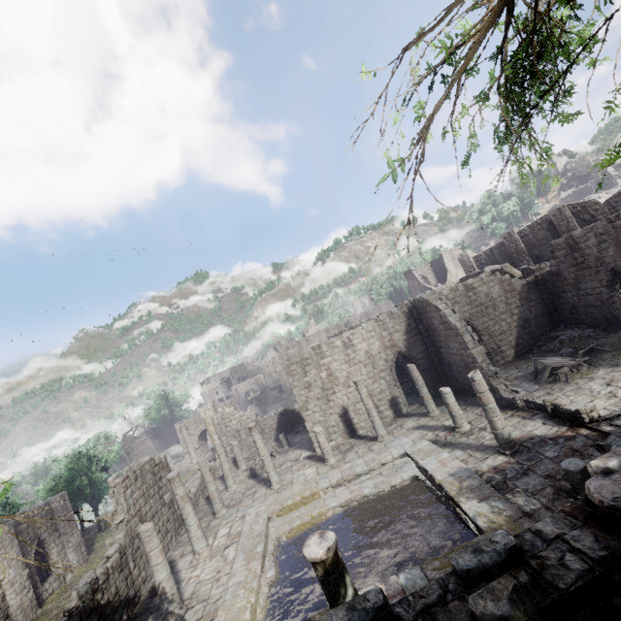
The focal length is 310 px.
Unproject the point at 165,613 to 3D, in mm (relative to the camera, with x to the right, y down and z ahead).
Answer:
(-5106, 10674, 10930)

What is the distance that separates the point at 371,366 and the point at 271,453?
36.4ft

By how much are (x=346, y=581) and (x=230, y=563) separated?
10947 mm

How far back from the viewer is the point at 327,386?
21.8 m

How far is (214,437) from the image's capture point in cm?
2922

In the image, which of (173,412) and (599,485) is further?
(173,412)

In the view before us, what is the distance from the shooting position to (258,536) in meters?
13.6

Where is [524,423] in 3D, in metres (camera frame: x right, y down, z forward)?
(9.54, 5.04, 13.84)

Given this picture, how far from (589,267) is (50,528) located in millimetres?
41730

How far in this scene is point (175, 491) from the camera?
14.7 meters

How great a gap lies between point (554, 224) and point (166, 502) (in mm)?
37159

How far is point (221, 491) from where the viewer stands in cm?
2198

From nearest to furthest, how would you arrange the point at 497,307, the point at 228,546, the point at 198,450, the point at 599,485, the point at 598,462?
the point at 599,485 < the point at 598,462 < the point at 228,546 < the point at 497,307 < the point at 198,450

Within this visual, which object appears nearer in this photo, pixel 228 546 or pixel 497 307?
pixel 228 546

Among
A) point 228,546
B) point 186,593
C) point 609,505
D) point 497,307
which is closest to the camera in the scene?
point 609,505

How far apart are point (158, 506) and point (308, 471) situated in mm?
8405

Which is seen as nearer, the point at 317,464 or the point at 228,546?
the point at 228,546

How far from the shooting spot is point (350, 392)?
21859 millimetres

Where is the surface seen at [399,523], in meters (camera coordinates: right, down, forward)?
(3.26, 7.81, 11.39)

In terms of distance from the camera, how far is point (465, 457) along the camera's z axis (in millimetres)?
13188

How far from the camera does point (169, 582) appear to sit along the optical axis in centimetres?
1122

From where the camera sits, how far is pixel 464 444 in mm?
14242

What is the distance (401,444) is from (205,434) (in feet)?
108
